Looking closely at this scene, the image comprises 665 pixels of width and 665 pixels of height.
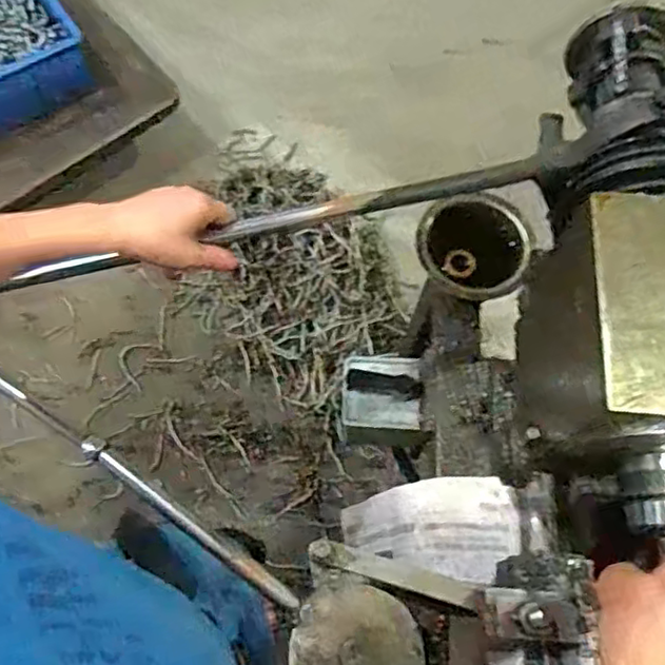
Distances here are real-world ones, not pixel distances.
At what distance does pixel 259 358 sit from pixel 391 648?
1038mm

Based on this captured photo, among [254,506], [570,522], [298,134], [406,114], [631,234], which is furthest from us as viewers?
[406,114]

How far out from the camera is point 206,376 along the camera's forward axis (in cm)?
151.3

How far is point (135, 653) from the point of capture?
336 millimetres

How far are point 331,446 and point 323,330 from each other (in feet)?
0.824

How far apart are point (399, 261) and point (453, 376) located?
2.895 ft

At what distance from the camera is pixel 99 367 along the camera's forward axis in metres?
1.507

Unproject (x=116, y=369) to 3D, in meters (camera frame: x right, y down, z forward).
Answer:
(-0.484, 0.084, 1.510)

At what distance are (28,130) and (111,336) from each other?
0.486 metres

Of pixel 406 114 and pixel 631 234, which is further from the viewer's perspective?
pixel 406 114

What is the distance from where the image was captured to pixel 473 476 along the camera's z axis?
72.2 centimetres

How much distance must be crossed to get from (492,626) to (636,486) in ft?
0.495

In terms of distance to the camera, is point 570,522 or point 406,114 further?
point 406,114

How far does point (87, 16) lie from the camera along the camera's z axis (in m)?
1.516

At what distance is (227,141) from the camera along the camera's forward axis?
1.748 m

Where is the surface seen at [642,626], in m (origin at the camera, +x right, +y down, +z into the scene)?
(0.170, 0.162, 0.372)

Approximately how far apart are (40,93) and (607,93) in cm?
120.5

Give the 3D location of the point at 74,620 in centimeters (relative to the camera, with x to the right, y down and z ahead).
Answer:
(-12.1, 13.5, 31.2)

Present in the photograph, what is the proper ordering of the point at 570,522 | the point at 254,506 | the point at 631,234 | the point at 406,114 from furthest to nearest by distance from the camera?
the point at 406,114 → the point at 254,506 → the point at 570,522 → the point at 631,234

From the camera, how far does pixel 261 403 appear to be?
4.877 feet

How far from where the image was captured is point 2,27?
1.450 m

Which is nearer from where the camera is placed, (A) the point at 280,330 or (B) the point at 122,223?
(B) the point at 122,223

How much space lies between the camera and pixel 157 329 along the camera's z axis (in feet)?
5.092
